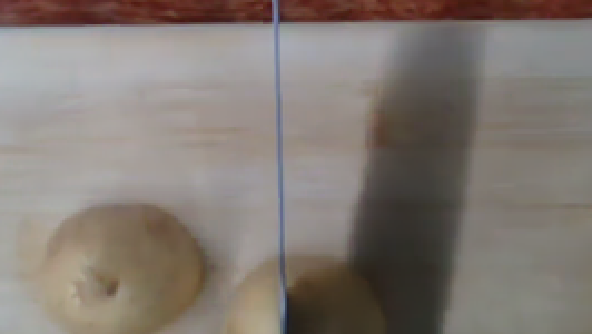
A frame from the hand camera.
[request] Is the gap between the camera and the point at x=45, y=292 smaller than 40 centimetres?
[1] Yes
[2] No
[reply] 1
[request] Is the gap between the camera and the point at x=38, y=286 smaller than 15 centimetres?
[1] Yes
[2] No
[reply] 2
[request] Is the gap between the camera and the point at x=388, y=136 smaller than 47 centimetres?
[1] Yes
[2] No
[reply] 1
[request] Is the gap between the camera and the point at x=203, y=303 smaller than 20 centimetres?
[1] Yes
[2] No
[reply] 2
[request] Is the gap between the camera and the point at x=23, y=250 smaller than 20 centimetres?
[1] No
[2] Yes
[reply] 1
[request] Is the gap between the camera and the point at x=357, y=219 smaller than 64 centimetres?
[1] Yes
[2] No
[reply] 1
